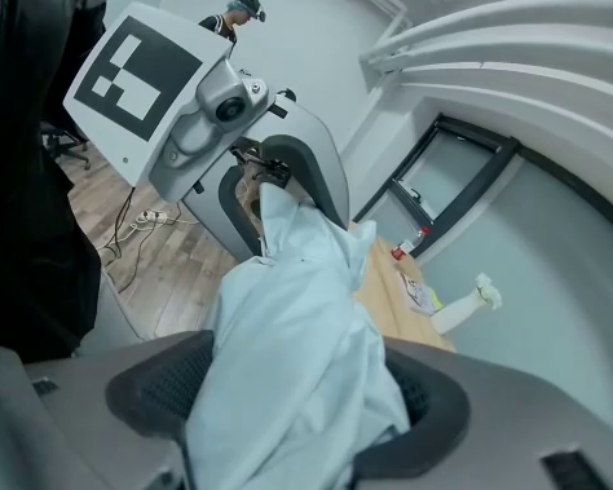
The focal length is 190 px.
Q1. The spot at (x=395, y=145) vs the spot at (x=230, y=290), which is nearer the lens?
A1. The spot at (x=230, y=290)

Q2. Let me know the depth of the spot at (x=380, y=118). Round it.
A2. Approximately 188 centimetres

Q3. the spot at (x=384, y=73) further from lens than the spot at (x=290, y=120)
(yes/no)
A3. Yes

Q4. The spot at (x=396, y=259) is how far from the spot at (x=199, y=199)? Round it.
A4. Approximately 86 centimetres

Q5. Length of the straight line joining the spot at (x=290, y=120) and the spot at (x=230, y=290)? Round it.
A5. Approximately 12 centimetres

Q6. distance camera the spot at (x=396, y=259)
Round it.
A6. Approximately 83 centimetres

